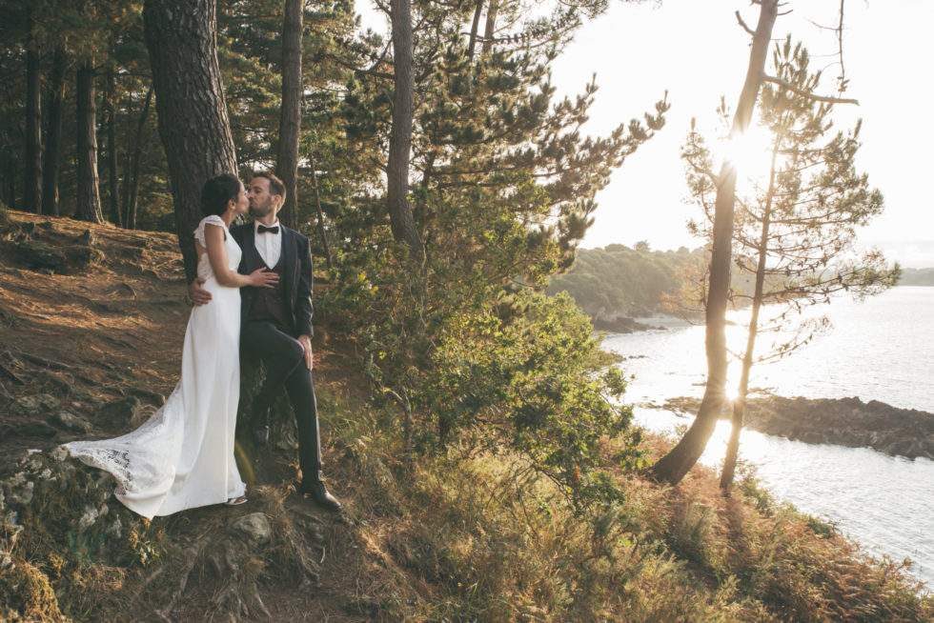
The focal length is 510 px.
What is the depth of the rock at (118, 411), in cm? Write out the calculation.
Endpoints: (95, 416), (142, 407)
Actual size: about 29.3 cm
Size in pixels = sqrt((142 - 95)^2 + (416 - 407)^2) = 48 px
Distance from the camera = focal length * actual size / size in pixels = 510 * 29.3 / 48 = 311.3 cm
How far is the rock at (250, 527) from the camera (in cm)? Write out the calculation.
Endpoints: (232, 526), (270, 526)
Actual size: about 20.6 cm
Size in pixels = 270 - 232 = 38 px
Distance from the camera = focal length * actual size / size in pixels = 510 * 20.6 / 38 = 276.5 cm
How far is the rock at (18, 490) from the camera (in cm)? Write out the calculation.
Endpoints: (21, 472), (21, 504)
Actual size: about 12.9 cm
Size in pixels = 504 - 472 = 32 px
Distance from the camera = focal length * actual size / size in pixels = 510 * 12.9 / 32 = 205.6 cm
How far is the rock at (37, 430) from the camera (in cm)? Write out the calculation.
Endpoints: (20, 429), (57, 431)
Actual size: about 20.0 cm
Size in pixels = sqrt((57 - 20)^2 + (431 - 429)^2) = 37 px
Distance from the camera = focal length * actual size / size in pixels = 510 * 20.0 / 37 = 275.7 cm
